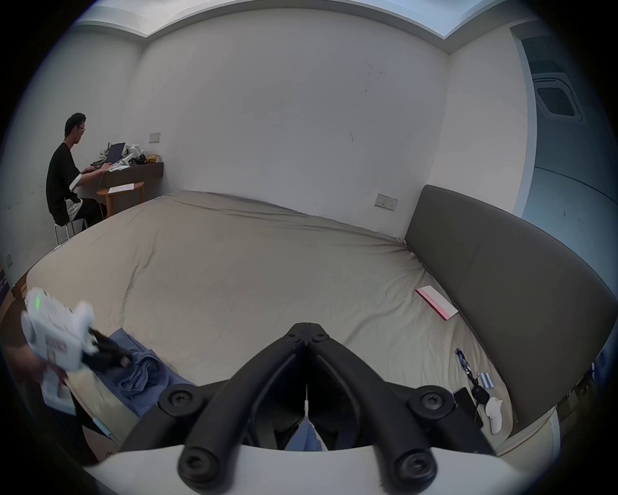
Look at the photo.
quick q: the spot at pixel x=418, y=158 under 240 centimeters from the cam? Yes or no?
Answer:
yes
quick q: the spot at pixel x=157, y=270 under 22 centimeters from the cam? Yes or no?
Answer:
no
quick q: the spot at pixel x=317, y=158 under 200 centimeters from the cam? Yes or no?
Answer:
yes
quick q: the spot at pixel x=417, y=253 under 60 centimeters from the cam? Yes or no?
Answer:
no
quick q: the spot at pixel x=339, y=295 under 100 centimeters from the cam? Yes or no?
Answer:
yes
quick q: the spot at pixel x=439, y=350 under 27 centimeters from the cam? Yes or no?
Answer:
no
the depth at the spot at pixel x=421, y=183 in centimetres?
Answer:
120.7 centimeters
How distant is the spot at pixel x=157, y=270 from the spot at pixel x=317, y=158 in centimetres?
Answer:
117.6 centimeters
